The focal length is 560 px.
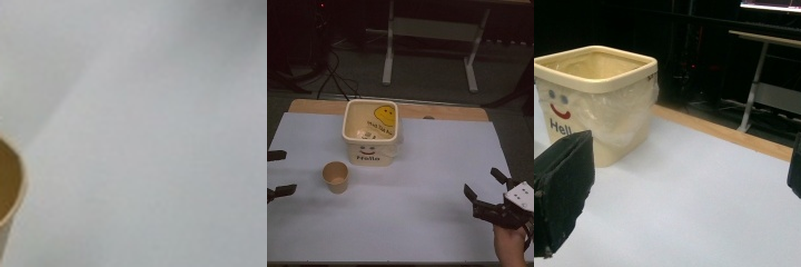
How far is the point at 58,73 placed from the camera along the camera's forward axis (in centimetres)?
41.9

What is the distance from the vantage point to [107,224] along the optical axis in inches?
13.35

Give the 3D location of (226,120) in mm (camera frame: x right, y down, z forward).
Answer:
(63, -10, 420)

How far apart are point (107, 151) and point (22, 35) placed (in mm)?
131

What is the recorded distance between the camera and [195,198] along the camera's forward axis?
36.8 cm

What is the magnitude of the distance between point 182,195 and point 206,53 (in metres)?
0.15

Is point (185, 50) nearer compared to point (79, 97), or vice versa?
point (79, 97)

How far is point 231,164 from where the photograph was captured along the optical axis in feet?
1.29

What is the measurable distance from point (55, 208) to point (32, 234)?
2.3 cm

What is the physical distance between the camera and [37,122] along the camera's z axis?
1.251 feet

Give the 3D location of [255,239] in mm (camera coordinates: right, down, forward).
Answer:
(68, 61, 356)

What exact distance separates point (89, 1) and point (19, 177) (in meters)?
0.27

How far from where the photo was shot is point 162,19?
0.49 meters

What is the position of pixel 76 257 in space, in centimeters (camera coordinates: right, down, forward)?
(-3.3, 6.9, 32.0)

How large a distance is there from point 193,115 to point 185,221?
0.302 ft

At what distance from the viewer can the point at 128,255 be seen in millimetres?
329

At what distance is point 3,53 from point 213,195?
0.604 feet

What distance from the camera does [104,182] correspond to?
360mm

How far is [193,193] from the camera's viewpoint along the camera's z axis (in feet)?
1.21
